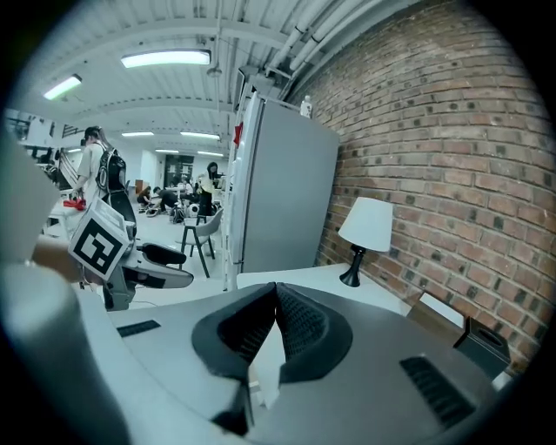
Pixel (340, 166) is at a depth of 0.765 m.
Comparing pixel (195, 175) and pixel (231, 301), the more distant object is pixel (195, 175).
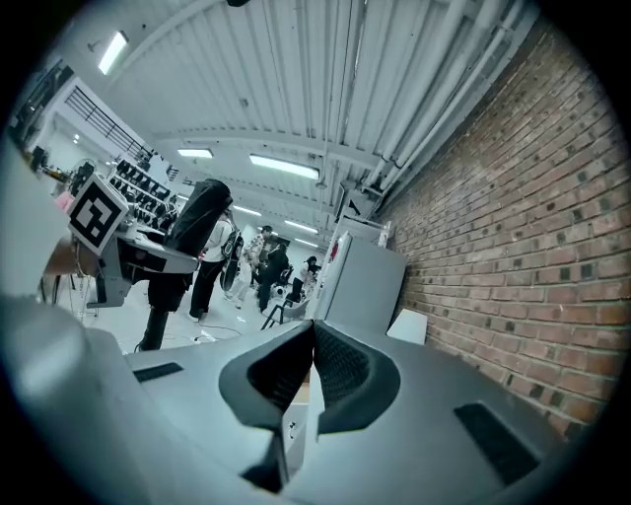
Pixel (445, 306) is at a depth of 0.617 m.
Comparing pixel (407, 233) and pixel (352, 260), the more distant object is pixel (407, 233).
